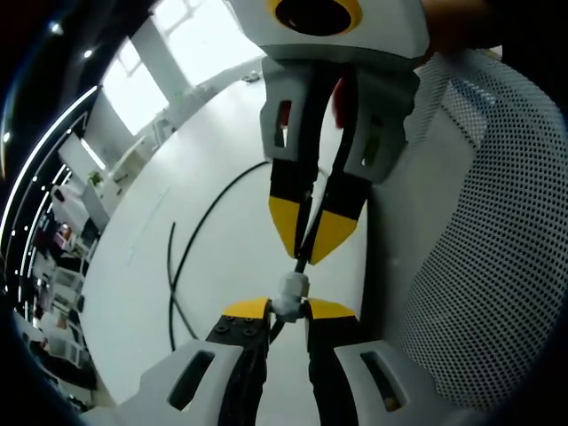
| camera range gap the spot at (x=238, y=140) over the spot at (x=395, y=303) | 36.6 cm |
| larger camera distance the spot at (x=190, y=78) or the spot at (x=152, y=217) | the spot at (x=190, y=78) |
| straight-line distance the spot at (x=193, y=271) to the spot at (x=238, y=140) | 41.2 cm |
| the spot at (x=176, y=167) depth (from camera) | 62.1 cm |
| the spot at (x=270, y=258) camera depth | 25.6 cm |
| the spot at (x=193, y=271) range from camera | 28.7 cm |
